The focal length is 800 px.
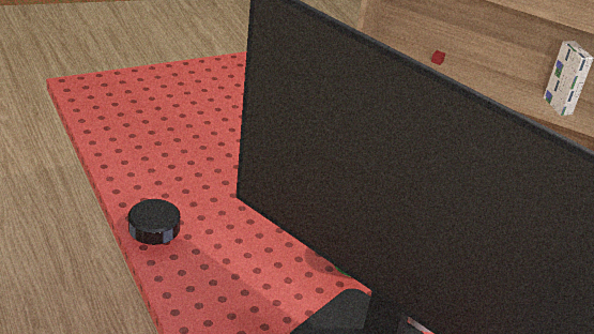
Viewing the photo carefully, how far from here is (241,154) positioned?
3.977ft

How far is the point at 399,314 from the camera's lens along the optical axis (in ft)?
3.700

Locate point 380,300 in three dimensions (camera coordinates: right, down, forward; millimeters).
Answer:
(120, 191, 1144)

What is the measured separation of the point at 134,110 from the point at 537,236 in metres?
0.972

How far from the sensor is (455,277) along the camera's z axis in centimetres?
101.1

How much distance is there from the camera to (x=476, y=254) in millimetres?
970

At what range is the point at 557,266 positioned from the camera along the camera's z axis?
0.894m

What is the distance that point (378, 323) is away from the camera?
1.169m

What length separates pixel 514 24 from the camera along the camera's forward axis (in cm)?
224.4

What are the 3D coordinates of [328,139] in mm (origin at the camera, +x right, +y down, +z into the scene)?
(41, -36, 1069)

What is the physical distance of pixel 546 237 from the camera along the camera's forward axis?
0.889 m

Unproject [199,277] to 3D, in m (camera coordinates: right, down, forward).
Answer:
(-0.155, 0.177, 1.289)

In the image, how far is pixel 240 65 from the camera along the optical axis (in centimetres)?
182.3
